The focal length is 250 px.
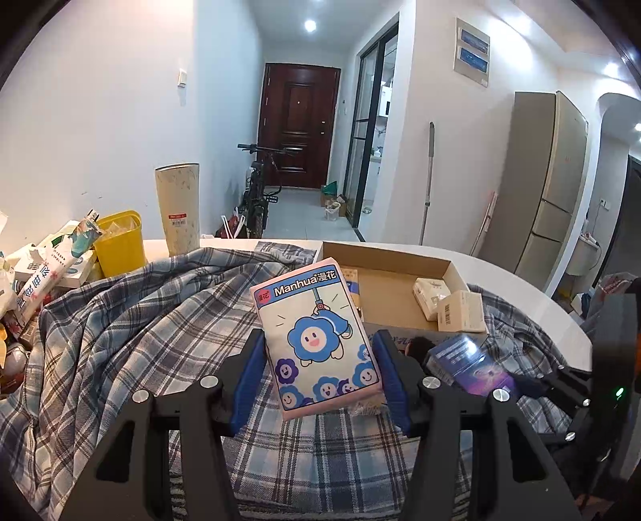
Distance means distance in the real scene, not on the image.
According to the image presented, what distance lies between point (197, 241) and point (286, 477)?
408mm

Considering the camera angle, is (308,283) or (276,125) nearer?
(308,283)

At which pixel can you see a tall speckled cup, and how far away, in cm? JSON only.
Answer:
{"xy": [178, 209], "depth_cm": 35.6}

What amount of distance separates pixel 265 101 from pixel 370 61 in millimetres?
1886

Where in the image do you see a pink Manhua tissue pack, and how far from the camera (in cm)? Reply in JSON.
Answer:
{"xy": [316, 336], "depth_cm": 10.9}

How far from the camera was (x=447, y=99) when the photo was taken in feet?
3.796

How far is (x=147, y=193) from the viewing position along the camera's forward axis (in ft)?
2.637

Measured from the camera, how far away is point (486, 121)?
1.223 m

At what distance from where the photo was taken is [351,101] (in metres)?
2.703

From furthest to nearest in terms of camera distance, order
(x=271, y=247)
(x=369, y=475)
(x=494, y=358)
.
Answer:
(x=271, y=247)
(x=494, y=358)
(x=369, y=475)

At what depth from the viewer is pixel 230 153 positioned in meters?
2.060

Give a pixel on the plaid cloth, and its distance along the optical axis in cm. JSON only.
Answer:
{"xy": [140, 320], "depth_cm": 22.5}

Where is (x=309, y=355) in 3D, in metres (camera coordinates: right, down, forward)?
(-0.005, 0.038, 0.106)

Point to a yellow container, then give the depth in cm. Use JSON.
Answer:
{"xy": [119, 242], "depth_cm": 29.2}

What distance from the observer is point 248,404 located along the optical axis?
0.077 metres

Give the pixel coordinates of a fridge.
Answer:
(540, 180)

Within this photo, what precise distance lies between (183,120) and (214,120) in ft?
1.838

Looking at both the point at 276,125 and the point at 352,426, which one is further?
the point at 276,125

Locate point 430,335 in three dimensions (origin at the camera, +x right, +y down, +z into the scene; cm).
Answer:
(12.7, 7.4, 25.5)

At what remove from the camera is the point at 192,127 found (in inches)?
44.14

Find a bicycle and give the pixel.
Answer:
(256, 192)

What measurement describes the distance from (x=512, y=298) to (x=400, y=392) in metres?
0.530

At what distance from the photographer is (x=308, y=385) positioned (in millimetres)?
100
